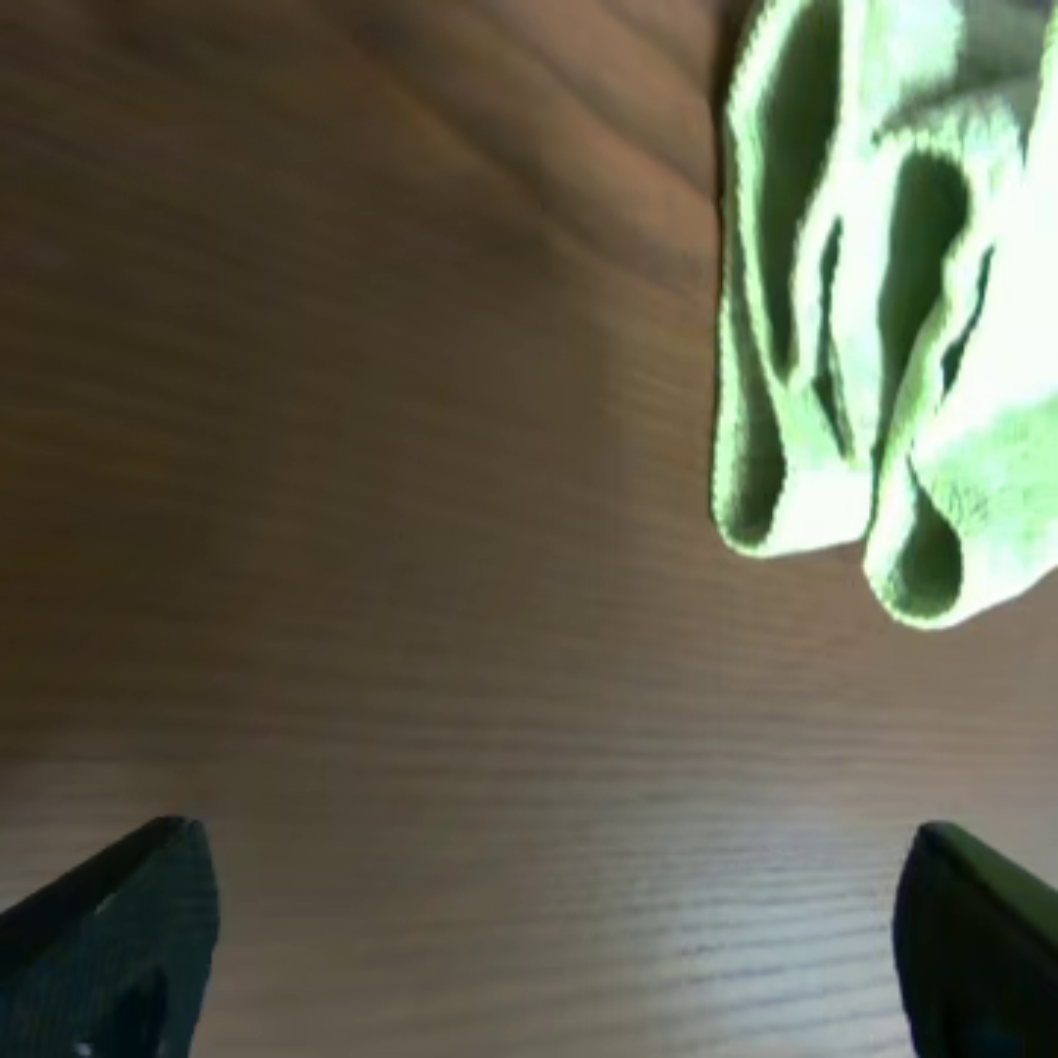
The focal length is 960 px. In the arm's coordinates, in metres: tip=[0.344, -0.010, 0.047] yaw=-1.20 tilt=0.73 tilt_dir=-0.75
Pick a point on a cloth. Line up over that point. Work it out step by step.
Cloth: pixel (974, 221)
Spot straight below the gripper: (292, 707)
Error right in the picture ≈ 0.102 m
Error up in the picture ≈ 0.074 m
Picture right, in the arm's axes = (cos(yaw), sin(yaw)) = (cos(-1.20), sin(-1.20)) = (0.362, -0.932)
Picture up, in the arm's axes = (-sin(yaw), cos(yaw)) = (0.932, 0.362)
Move = error right × picture right + error up × picture up = 0.102 × (0.362, -0.932) + 0.074 × (0.932, 0.362) = (0.106, -0.068) m
Target = tip + move = (0.344, -0.010) + (0.106, -0.068) = (0.450, -0.078) m
Distance to move = √(0.106² + (-0.068)²) = 0.126 m
Lined up before moving (within 0.02 m)? 0.126 ≥ 0.02, so no
